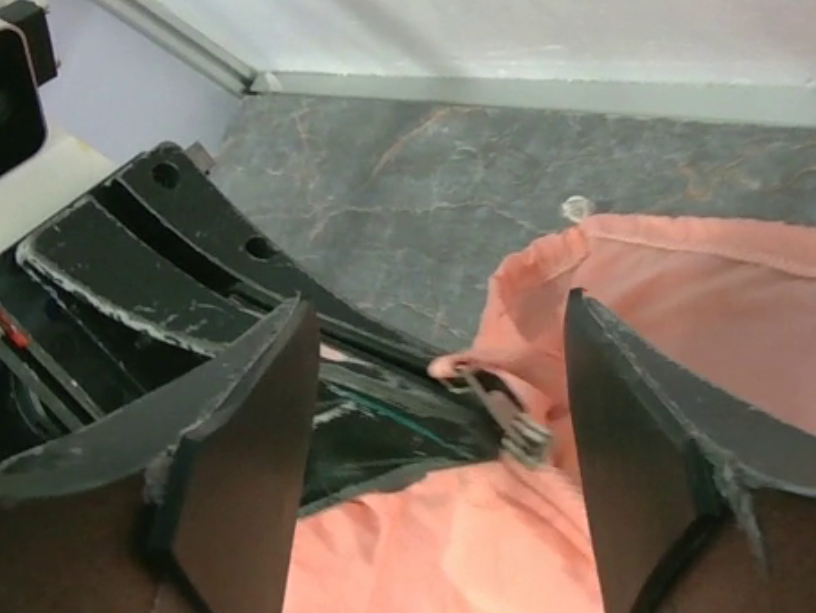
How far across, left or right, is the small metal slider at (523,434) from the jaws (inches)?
0.8 in right
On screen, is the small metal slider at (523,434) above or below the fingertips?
below
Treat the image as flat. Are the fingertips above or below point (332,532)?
above
